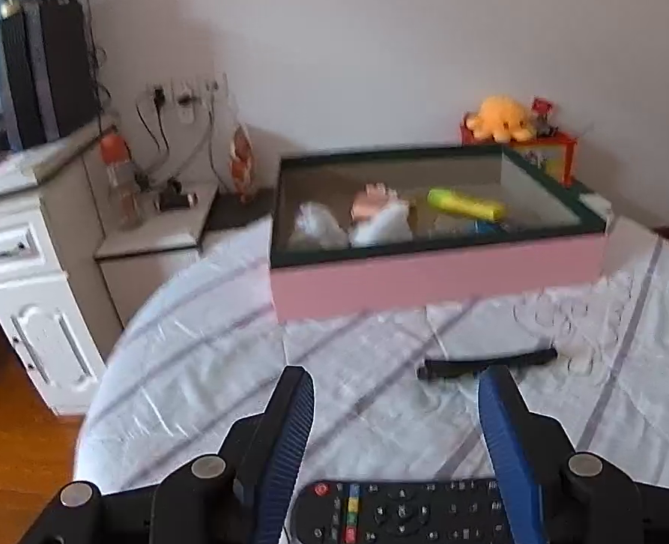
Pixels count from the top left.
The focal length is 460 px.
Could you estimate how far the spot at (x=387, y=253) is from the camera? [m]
0.336 metres
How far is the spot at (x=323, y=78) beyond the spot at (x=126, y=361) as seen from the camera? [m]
0.991 metres
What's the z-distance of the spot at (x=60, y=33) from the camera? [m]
0.939 metres
